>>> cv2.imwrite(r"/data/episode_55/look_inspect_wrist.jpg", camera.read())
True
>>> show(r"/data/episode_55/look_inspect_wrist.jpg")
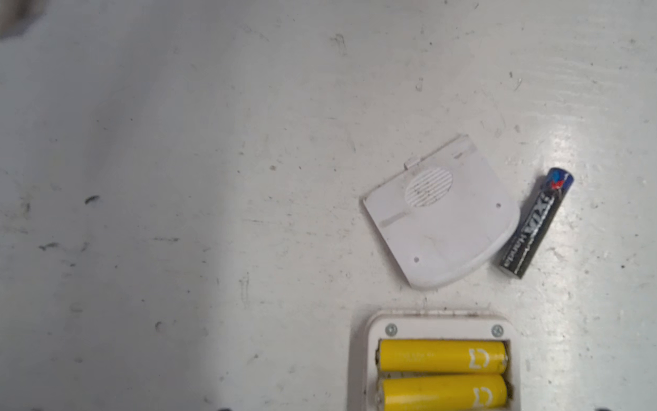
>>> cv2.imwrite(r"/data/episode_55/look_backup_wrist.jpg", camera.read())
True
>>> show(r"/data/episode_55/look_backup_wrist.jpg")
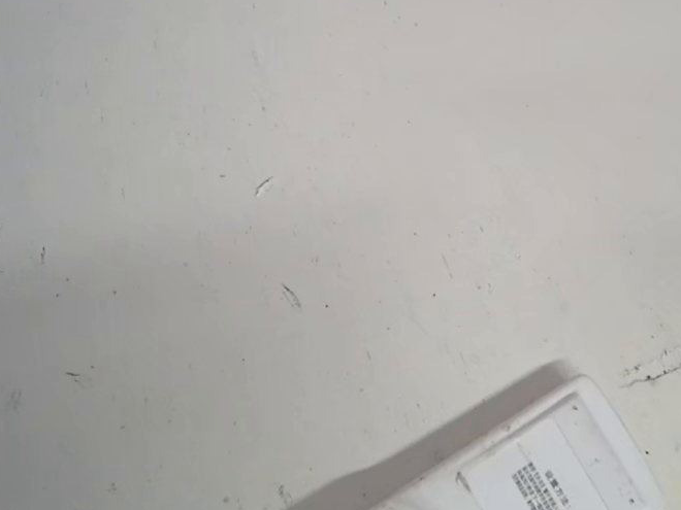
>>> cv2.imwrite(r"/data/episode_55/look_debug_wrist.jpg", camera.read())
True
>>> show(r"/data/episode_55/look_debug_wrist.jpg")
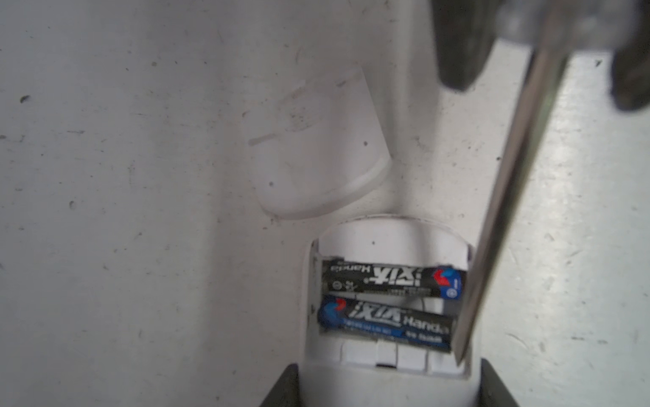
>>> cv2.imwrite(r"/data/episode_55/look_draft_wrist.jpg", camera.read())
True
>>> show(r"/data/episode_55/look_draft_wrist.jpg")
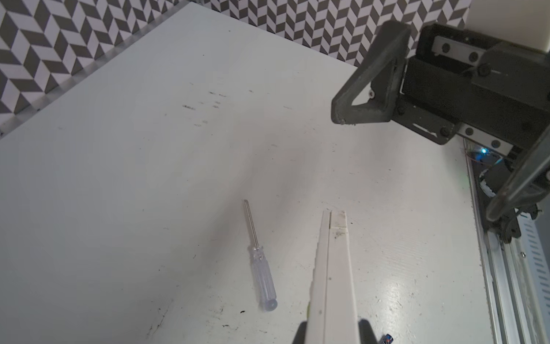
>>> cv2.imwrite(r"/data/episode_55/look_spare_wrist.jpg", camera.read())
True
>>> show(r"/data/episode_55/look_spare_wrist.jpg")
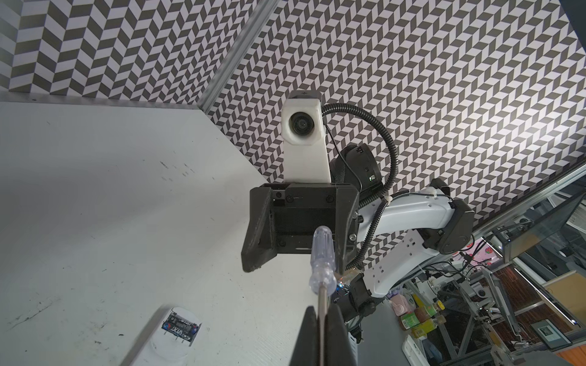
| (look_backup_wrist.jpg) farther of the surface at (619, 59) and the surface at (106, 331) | surface at (619, 59) |
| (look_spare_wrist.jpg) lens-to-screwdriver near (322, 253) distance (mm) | 122 |
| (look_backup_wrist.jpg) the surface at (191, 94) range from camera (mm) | 296 |
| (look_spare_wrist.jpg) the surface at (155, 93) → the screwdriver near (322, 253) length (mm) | 668 |
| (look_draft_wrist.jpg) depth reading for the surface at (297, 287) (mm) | 299 |
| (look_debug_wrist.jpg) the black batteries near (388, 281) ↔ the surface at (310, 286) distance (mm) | 23 |
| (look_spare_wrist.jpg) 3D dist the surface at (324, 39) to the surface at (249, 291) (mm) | 684 |
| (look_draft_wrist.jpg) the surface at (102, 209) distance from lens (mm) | 347 |
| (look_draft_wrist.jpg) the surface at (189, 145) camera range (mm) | 412 |
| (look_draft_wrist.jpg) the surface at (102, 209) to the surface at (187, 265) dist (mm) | 126 |
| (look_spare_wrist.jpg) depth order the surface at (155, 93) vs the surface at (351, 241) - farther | surface at (155, 93) |
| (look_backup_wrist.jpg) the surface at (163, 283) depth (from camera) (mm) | 256 |
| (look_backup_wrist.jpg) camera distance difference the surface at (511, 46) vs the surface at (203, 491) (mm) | 118 |
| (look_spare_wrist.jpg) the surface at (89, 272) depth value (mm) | 272 |
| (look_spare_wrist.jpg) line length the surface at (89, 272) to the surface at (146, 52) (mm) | 440 |
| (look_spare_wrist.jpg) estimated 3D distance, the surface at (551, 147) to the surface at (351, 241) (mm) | 824 |
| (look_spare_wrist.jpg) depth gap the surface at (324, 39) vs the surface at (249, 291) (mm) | 189 |
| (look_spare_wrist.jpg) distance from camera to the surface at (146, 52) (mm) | 455 |
